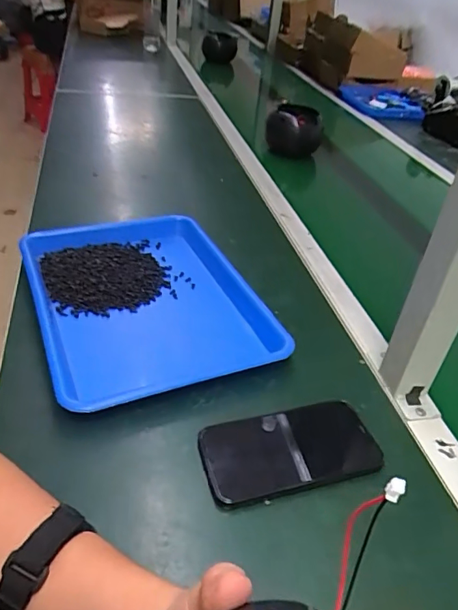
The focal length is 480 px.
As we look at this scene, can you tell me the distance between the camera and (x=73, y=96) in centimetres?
138.8

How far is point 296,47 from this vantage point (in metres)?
1.72

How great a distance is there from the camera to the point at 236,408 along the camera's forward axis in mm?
474

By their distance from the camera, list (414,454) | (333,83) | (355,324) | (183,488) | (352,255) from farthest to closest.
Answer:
1. (333,83)
2. (352,255)
3. (355,324)
4. (414,454)
5. (183,488)

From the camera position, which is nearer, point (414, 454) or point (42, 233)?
point (414, 454)

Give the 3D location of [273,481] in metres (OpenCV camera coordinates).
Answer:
(0.038, 0.150, 0.410)

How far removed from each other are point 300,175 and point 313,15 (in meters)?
0.91

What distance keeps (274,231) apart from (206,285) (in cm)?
24.0

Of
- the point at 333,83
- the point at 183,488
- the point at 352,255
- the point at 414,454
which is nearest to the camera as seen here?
the point at 183,488

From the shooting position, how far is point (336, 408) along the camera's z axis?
0.48 m

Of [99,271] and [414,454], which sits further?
[99,271]

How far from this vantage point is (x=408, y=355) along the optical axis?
1.557 ft

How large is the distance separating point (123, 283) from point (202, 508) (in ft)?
1.03

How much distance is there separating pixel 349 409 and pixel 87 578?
0.934 ft

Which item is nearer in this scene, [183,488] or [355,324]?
[183,488]

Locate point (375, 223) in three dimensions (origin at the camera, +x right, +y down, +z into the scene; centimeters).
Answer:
(30.6, -17.1, 101.0)

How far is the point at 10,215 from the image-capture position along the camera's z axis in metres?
2.36

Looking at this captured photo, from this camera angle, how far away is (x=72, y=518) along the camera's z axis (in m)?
0.31

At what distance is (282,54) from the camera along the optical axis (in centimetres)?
164.7

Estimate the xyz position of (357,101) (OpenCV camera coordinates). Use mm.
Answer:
(375, -593, 1406)

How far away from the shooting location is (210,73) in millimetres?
1927

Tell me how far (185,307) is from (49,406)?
0.21 meters

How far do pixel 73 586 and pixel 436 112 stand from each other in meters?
1.32
